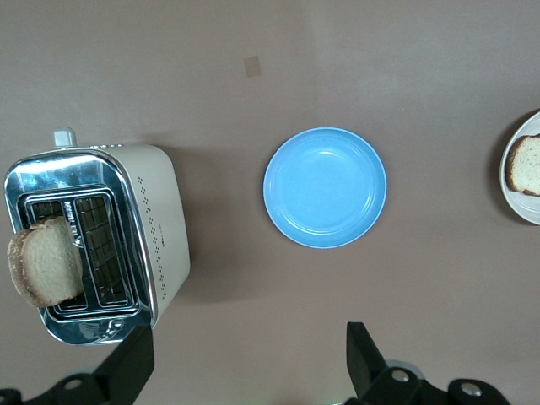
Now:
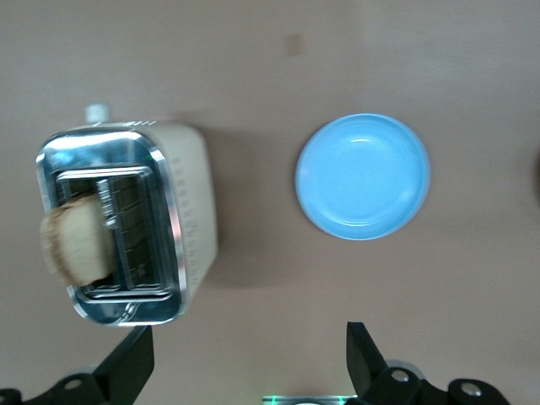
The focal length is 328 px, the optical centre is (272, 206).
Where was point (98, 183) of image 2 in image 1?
[64, 205]
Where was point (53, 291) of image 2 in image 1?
[28, 317]
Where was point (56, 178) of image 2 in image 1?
[23, 202]
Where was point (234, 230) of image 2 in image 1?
[206, 245]
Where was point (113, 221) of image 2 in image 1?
[79, 241]
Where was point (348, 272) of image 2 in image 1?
[319, 281]
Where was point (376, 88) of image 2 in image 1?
[333, 103]
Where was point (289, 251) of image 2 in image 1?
[262, 263]
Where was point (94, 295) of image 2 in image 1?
[65, 315]
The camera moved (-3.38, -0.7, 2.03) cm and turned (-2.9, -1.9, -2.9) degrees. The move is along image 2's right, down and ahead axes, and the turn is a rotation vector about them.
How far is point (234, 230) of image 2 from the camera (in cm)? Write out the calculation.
In image 1: (206, 245)
Lens distortion: small
With the camera's turn undone = (206, 245) rotated by (2.9, 1.9, 2.9) degrees = (216, 225)
Disparity in x = 216 - 234 = -18 px
Pixels from centre = 216 - 272 = -56 px
Depth = (focal length * move right - pixels from centre * move ahead) / disparity = (328 * (-3.38) - (-56) * 2.03) / (-18) = (-1108.64 - (-113.68)) / (-18) = -994.96 / (-18) = 55.3 cm
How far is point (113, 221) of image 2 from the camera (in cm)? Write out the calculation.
In image 1: (79, 241)
Lens distortion: small
With the camera's turn undone = (79, 241) rotated by (2.9, 1.9, 2.9) degrees = (93, 214)
Disparity in x = 93 - 113 = -20 px
Pixels from centre = 93 - 272 = -179 px
Depth = (focal length * move right - pixels from centre * move ahead) / disparity = (328 * (-3.38) - (-179) * 2.03) / (-20) = (-1108.64 - (-363.37)) / (-20) = -745.27 / (-20) = 37.3 cm
